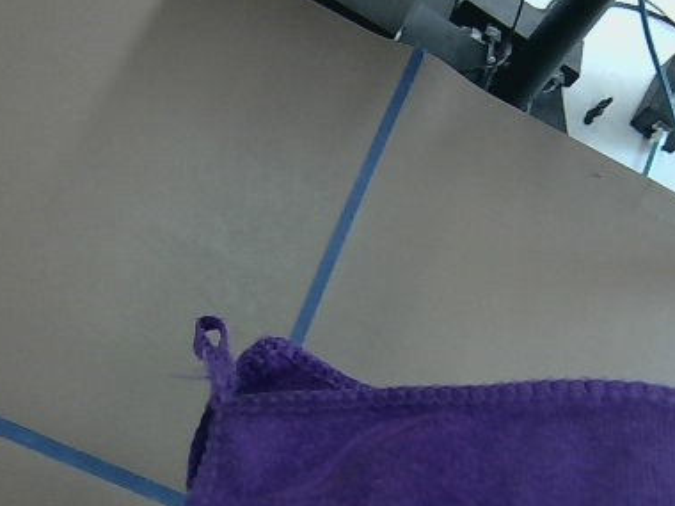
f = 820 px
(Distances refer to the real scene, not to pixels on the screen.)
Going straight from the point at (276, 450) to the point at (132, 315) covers 33 centimetres.
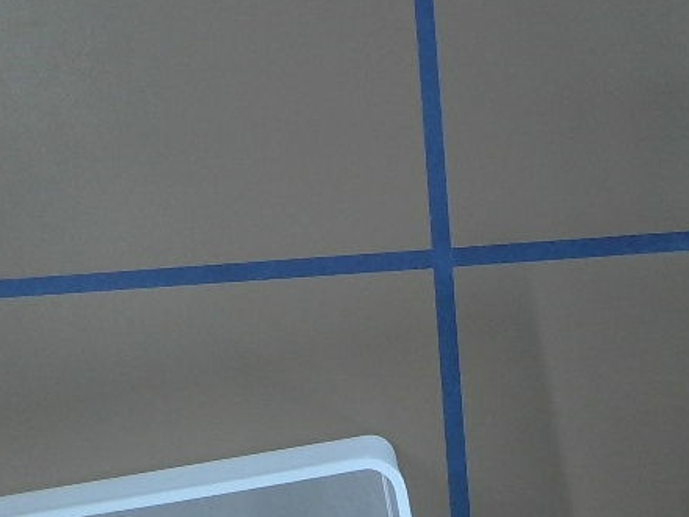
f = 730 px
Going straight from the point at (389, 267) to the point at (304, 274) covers 4 centimetres.
